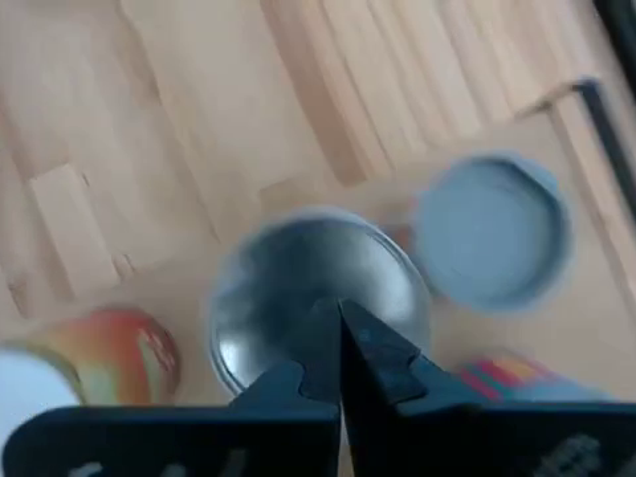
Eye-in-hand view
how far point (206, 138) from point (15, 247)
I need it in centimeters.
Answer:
around 19.1 cm
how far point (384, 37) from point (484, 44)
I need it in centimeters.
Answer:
around 9.0 cm
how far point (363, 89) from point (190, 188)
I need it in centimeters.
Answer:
around 17.7 cm
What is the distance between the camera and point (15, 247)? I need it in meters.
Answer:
around 0.359 m
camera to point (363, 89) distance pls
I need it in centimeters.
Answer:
around 38.5 cm
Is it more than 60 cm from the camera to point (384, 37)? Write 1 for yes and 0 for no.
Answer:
0
